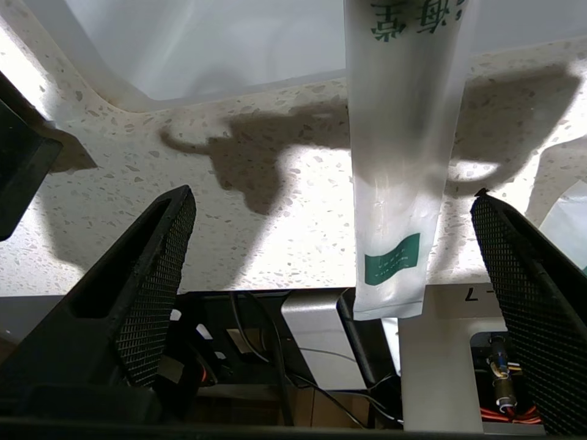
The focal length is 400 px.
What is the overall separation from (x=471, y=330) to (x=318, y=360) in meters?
0.162

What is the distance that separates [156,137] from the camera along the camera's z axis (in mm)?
162

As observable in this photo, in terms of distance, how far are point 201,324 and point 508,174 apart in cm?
33.8

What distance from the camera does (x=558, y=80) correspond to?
11.9 cm

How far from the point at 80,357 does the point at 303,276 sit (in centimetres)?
17.0

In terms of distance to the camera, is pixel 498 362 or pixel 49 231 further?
pixel 498 362

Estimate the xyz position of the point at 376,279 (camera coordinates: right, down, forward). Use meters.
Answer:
(0.040, 0.029, 0.194)

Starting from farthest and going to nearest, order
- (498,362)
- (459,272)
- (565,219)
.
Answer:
(498,362) → (459,272) → (565,219)

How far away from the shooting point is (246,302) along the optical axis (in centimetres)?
36.8

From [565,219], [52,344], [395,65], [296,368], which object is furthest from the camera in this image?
[296,368]

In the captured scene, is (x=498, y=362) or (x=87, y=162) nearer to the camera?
(x=87, y=162)

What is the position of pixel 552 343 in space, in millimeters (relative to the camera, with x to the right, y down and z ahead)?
(55, 26, 83)

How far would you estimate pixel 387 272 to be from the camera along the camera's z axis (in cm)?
19.4

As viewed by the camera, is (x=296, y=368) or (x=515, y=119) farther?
(x=296, y=368)

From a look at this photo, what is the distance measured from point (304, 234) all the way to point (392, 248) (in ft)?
0.149

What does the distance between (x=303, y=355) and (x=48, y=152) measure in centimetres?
29.8

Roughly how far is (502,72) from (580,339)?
0.085m

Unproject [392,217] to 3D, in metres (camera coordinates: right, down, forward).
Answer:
(0.039, -0.001, 0.157)

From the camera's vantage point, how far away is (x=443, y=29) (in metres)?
0.098

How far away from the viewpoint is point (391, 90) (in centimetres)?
11.0

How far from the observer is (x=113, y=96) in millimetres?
173

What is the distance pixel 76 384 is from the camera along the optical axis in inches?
2.50

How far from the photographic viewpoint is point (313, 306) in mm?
340
